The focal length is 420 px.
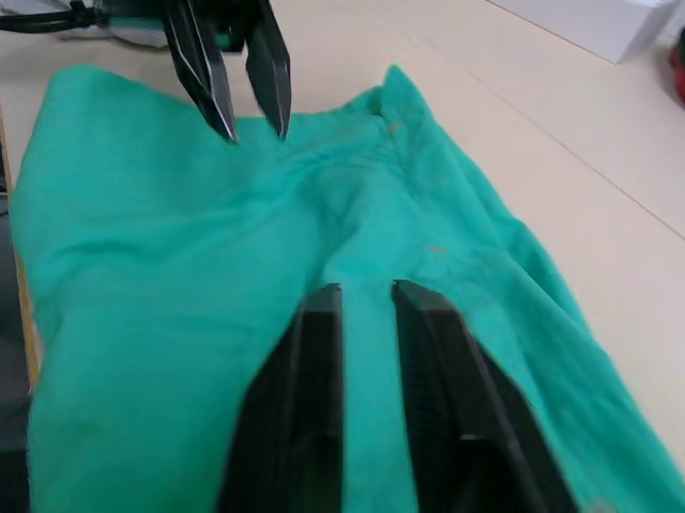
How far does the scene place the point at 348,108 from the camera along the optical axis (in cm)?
30.1

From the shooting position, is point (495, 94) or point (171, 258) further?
point (495, 94)

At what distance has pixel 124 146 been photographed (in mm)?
243

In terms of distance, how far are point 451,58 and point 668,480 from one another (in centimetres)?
37.1

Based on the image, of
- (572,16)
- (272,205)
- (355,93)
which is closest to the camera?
(272,205)

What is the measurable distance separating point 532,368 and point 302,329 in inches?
6.05

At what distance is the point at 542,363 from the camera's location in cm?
18.6

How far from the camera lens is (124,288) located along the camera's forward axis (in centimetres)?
18.1

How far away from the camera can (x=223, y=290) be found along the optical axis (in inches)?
7.41

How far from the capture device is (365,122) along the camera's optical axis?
288 mm

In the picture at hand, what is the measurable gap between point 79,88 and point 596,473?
33.2 centimetres

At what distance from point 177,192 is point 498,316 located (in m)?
0.180

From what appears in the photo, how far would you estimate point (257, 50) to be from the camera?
189mm

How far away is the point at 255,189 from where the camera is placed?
0.774 feet

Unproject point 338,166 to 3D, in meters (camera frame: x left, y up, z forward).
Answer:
(0.000, 0.056, 0.258)

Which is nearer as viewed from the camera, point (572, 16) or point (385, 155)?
point (385, 155)

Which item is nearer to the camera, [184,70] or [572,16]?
[184,70]

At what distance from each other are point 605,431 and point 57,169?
28.2 centimetres

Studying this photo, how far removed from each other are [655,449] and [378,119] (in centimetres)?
23.6

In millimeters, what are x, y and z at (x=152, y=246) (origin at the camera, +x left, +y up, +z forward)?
(89, 5, 198)

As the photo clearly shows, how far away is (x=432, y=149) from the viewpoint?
0.849ft

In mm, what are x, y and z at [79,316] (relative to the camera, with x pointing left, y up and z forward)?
(107, -25, 171)

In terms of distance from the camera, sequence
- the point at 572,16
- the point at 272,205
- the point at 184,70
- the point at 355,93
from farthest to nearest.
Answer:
the point at 572,16, the point at 355,93, the point at 272,205, the point at 184,70
